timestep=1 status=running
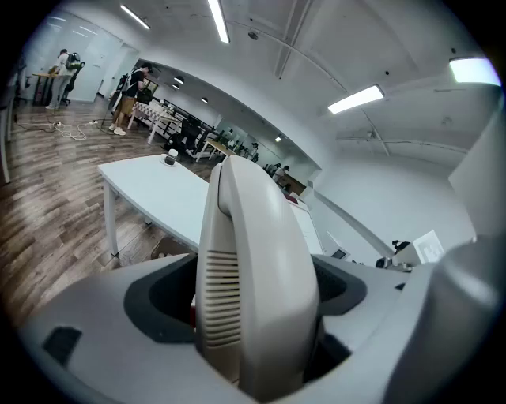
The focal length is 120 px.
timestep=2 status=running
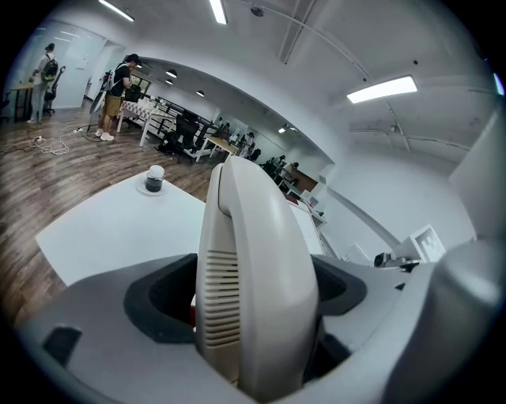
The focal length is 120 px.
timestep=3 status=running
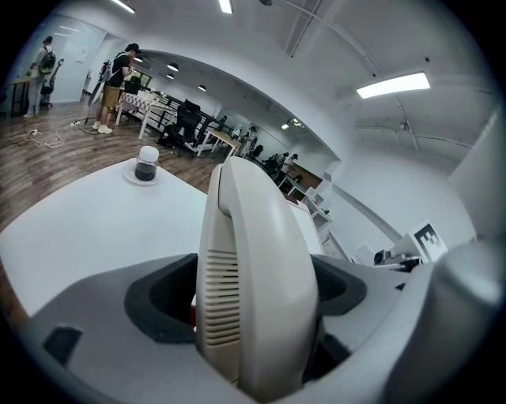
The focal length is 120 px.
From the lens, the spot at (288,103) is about 2.3 m away.
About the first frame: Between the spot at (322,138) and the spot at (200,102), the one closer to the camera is the spot at (322,138).
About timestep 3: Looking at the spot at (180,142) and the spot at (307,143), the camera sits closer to the spot at (180,142).
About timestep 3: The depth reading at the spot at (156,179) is 0.4 m.
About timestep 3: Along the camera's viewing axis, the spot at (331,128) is 2.5 m out.
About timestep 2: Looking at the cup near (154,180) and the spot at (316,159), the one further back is the spot at (316,159).
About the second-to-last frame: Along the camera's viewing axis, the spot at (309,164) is 4.8 m out.
